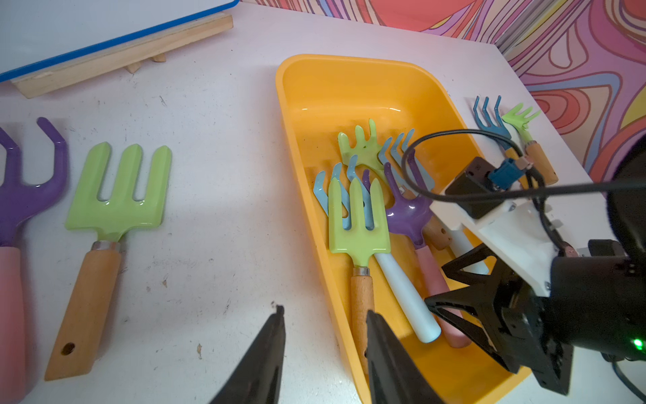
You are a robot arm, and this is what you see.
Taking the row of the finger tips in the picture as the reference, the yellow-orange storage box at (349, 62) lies above it.
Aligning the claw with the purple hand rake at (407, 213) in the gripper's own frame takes 10.3 cm to the right and 5.1 cm down.
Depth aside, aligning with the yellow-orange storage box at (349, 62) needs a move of 3.4 cm to the right and 10.3 cm up.
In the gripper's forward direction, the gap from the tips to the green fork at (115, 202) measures 12.3 cm.
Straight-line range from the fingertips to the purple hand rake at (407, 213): 21.0 cm.
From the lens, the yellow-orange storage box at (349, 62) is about 28.7 cm away.
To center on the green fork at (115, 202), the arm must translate left.
